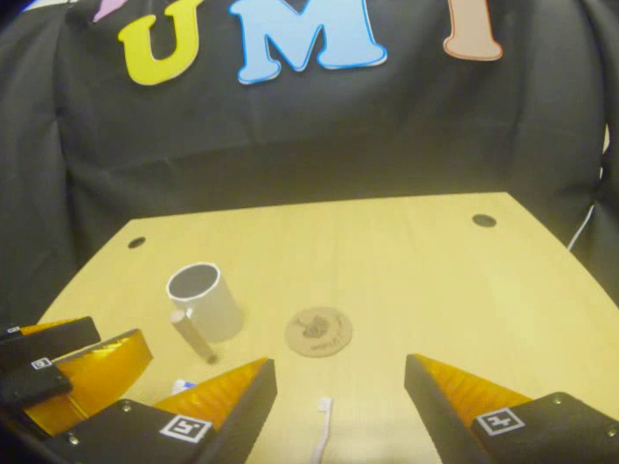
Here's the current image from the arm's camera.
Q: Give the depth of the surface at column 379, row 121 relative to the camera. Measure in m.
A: From the lens, the surface at column 379, row 121 is about 0.564 meters away.
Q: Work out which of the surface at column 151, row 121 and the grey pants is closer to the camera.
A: I'd need a view that shows the grey pants, and this one doesn't.
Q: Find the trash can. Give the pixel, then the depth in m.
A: The camera can't see the trash can from here.
